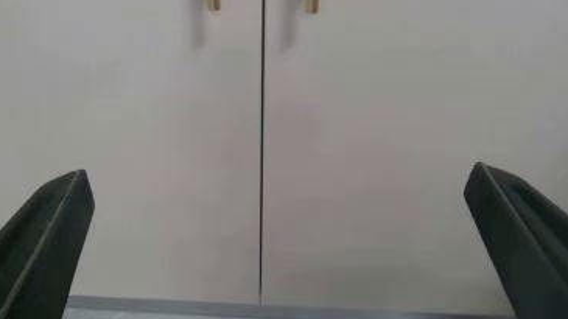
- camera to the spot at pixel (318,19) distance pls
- 43.3cm
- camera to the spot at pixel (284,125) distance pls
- 50.3cm
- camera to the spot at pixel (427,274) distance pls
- 66.4cm
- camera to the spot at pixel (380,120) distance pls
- 50.1cm
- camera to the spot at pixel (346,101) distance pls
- 48.6cm
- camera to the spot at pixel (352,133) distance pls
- 51.1cm
